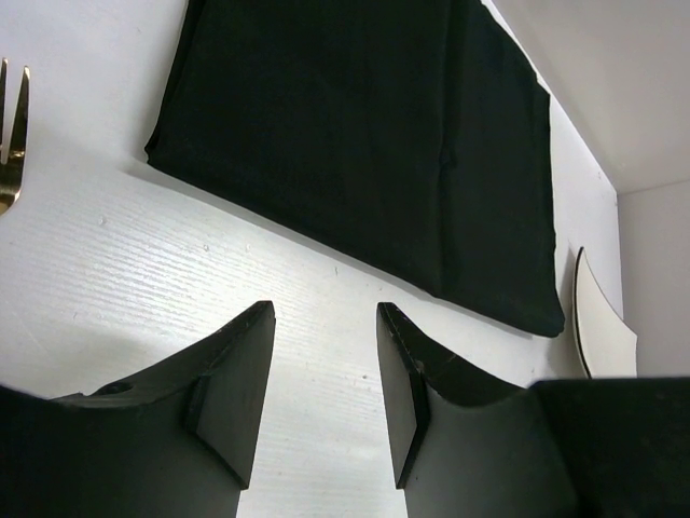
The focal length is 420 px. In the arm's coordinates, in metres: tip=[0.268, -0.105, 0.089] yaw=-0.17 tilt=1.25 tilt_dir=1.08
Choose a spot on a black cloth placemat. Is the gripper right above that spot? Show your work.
Black cloth placemat: pixel (380, 126)
Going straight down, the gripper lands at: (217, 327)
Offset right in the image ≈ 0.106 m
Offset up in the image ≈ 0.146 m
Image right, in the arm's axes = (cos(yaw), sin(yaw)) = (cos(-0.17), sin(-0.17)) = (0.986, -0.169)
Image up, in the arm's axes = (-sin(yaw), cos(yaw)) = (0.169, 0.986)
Move = offset right · image right + offset up · image up = 0.106 · (0.986, -0.169) + 0.146 · (0.169, 0.986) = (0.129, 0.126) m
Goal = tip + move = (0.268, -0.105) + (0.129, 0.126) = (0.397, 0.021) m
Length of the move = √(0.129² + 0.126²) = 0.180 m
Lined up (within 0.02 m)? 0.180 ≥ 0.02, so no
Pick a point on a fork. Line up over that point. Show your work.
Fork: pixel (13, 167)
Going straight down, the gripper lands at: (217, 327)
Offset right in the image ≈ -0.091 m
Offset up in the image ≈ 0.055 m
Image right, in the arm's axes = (cos(yaw), sin(yaw)) = (cos(-0.17), sin(-0.17)) = (0.986, -0.169)
Image up, in the arm's axes = (-sin(yaw), cos(yaw)) = (0.169, 0.986)
Move = offset right · image right + offset up · image up = -0.091 · (0.986, -0.169) + 0.055 · (0.169, 0.986) = (-0.080, 0.070) m
Goal = tip + move = (0.268, -0.105) + (-0.080, 0.070) = (0.188, -0.035) m
Length of the move = √((-0.080)² + 0.070²) = 0.106 m
Lined up before moving (within 0.02 m)? 0.106 ≥ 0.02, so no
